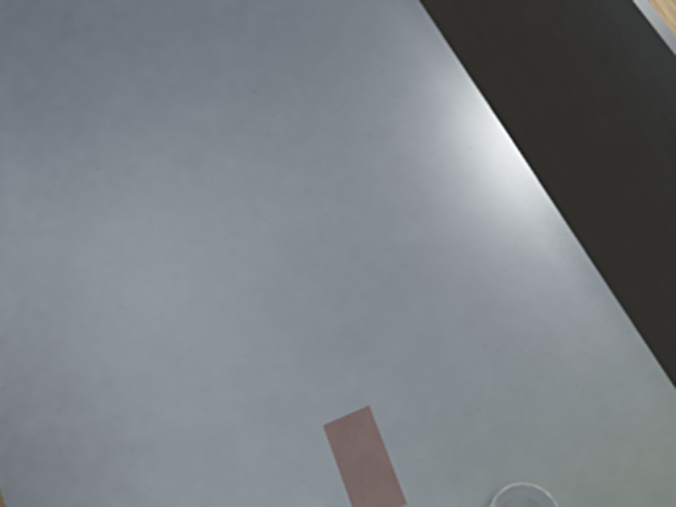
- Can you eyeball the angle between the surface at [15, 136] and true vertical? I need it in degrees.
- 90 degrees.
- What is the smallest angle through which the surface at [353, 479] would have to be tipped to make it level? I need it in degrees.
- 19 degrees.
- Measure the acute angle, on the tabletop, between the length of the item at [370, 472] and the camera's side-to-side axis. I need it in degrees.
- 70 degrees.
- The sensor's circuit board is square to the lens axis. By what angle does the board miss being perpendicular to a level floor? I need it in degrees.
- 68 degrees.
